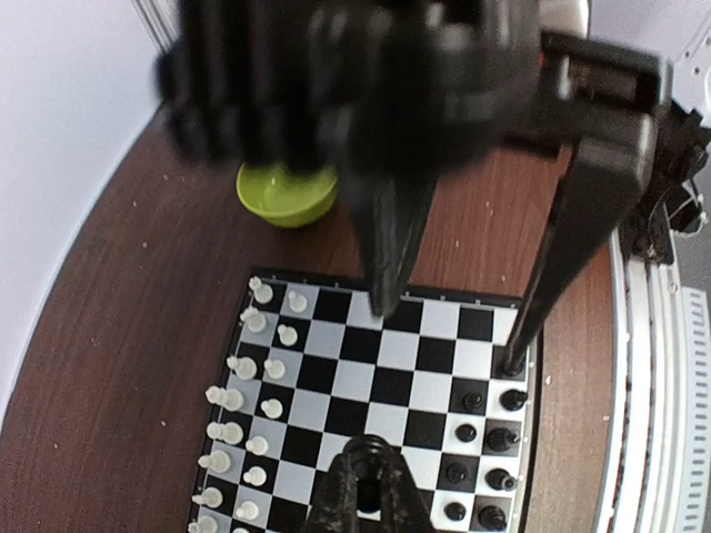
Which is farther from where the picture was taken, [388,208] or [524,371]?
[524,371]

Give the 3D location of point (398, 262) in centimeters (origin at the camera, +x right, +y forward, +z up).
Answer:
(1.3, 14.5, 0.5)

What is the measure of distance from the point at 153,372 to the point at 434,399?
28.3 cm

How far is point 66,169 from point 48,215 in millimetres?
77

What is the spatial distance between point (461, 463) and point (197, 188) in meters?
0.436

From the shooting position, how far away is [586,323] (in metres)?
0.314

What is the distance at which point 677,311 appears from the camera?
0.299 metres

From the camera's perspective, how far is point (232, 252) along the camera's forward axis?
395 millimetres

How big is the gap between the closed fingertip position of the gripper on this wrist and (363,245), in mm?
75

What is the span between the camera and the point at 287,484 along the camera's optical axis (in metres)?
0.269

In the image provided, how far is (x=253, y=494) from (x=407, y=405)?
0.150 m

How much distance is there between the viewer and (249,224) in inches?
16.09

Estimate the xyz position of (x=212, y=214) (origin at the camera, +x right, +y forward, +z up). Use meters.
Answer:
(-0.184, 0.424, 0.075)

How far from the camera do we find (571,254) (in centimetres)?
9.7

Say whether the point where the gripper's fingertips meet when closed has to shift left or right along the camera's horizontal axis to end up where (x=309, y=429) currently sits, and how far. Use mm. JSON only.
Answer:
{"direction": "left", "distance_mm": 47}

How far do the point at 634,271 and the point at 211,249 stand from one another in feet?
1.533

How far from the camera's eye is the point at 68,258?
1.421 ft

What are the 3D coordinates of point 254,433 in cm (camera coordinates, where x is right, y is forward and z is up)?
(-9.4, 29.0, -13.3)

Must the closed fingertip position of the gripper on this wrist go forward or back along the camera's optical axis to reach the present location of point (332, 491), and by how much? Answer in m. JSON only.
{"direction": "back", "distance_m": 0.021}

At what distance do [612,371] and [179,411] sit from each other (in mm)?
419

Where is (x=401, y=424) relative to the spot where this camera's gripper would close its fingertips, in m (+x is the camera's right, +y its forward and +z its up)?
(0.028, 0.189, -0.065)

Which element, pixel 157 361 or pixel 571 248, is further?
pixel 157 361

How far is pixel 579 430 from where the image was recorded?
27.3cm

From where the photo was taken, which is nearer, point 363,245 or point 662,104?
point 662,104

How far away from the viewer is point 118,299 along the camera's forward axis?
1.274ft

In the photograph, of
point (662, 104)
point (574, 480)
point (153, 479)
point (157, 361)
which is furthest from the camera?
point (157, 361)

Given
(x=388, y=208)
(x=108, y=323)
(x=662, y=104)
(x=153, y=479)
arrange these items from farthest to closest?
(x=108, y=323)
(x=153, y=479)
(x=388, y=208)
(x=662, y=104)
